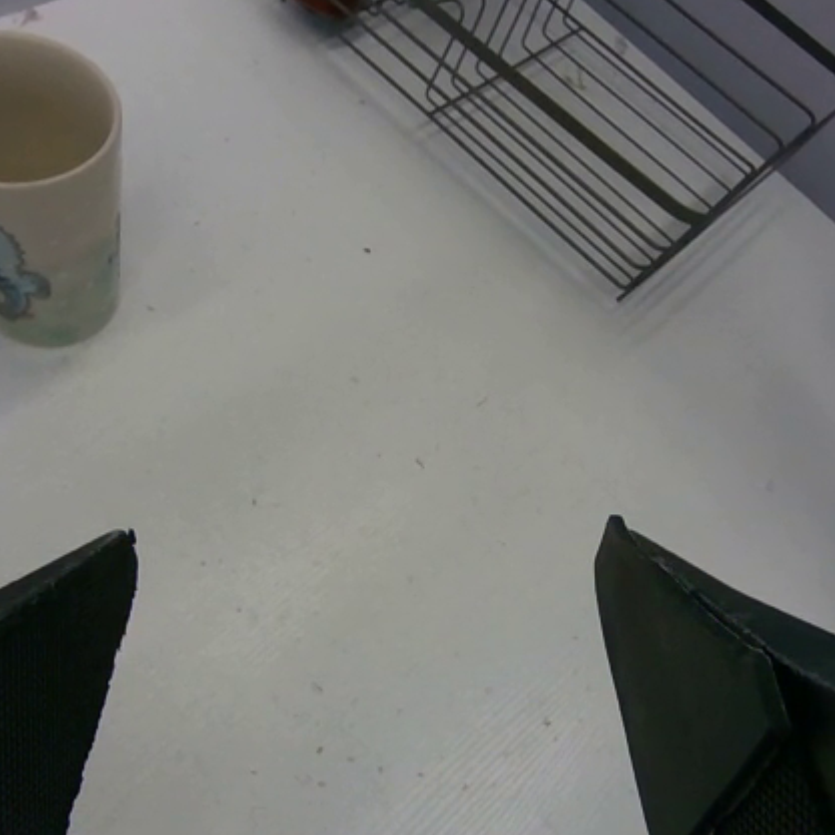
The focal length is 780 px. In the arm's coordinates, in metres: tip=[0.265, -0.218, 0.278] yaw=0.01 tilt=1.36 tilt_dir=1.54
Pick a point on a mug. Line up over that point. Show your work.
Mug: at (5, 121)
Going straight down, the gripper lands at: (257, 770)
Error right in the image ≈ -0.155 m
Error up in the image ≈ 0.271 m
Image right, in the arm's axes = (cos(yaw), sin(yaw)) = (cos(0.01), sin(0.01)) = (1.000, 0.010)
Image up, in the arm's axes = (-sin(yaw), cos(yaw)) = (-0.010, 1.000)
Move = error right * image right + error up * image up = -0.155 * (1.000, 0.010) + 0.271 * (-0.010, 1.000) = (-0.158, 0.269) m
Goal = tip + move = (0.265, -0.218) + (-0.158, 0.269) = (0.107, 0.051) m
Distance to move = sqrt((-0.158)^2 + 0.269^2) = 0.312 m
Lined up before the move (within 0.02 m)? 0.312 >= 0.02, so no
